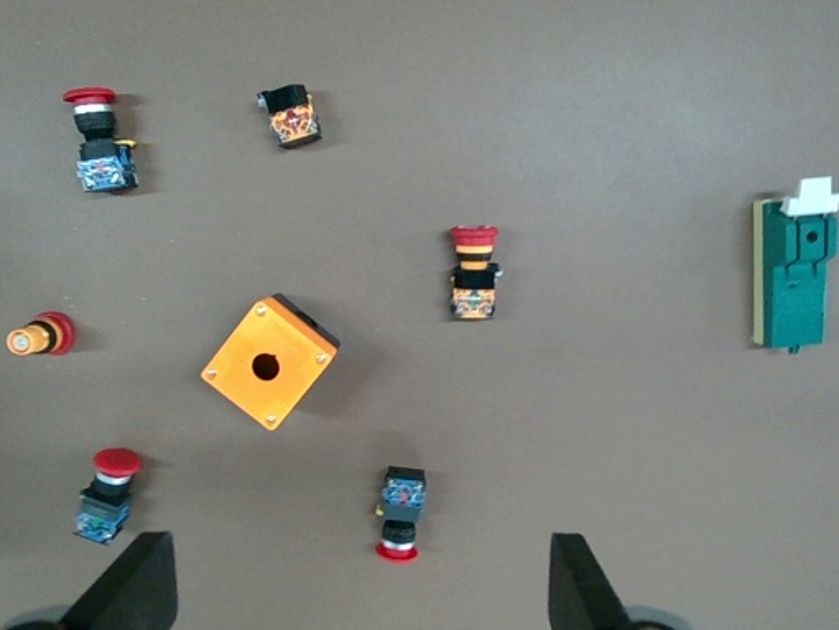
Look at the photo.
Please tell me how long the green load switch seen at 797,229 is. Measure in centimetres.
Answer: approximately 12.8 centimetres
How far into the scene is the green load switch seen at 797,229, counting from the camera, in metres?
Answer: approximately 0.486 metres
